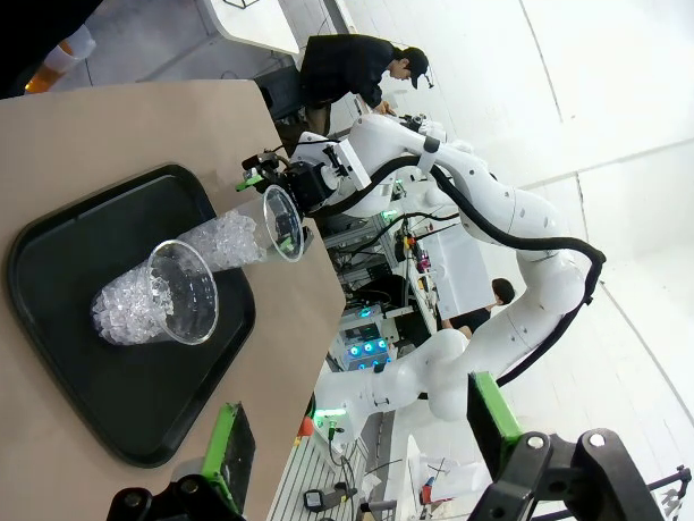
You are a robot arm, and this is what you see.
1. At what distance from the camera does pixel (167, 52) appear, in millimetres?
Pixel (167, 52) sits about 2019 mm away.
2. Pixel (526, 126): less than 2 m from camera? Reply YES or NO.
NO
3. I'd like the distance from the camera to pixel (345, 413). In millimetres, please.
That's 922 mm.
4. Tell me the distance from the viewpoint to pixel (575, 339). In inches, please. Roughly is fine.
Roughly 135 in from the viewpoint.
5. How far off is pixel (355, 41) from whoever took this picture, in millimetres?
It's 2185 mm away.
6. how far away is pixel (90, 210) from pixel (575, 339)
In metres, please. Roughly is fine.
Around 4.01 m.
